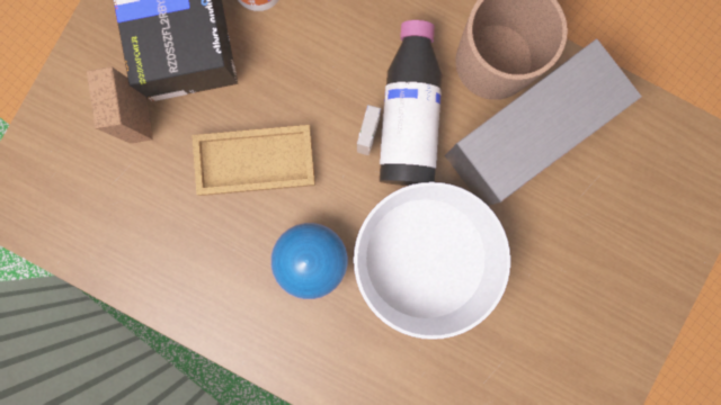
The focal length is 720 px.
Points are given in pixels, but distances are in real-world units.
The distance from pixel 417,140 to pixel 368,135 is 0.043 meters.
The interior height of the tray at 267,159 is 0.011 meters.
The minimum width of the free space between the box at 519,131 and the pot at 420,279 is 0.008 meters.
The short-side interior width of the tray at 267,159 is 0.043 meters.
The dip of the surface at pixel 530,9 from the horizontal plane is 88 degrees.
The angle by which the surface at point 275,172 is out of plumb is 90 degrees.
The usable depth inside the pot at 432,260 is 0.061 meters.
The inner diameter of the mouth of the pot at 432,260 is 0.124 meters.
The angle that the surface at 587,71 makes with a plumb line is 90 degrees.
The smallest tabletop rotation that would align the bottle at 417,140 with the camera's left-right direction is 86 degrees.
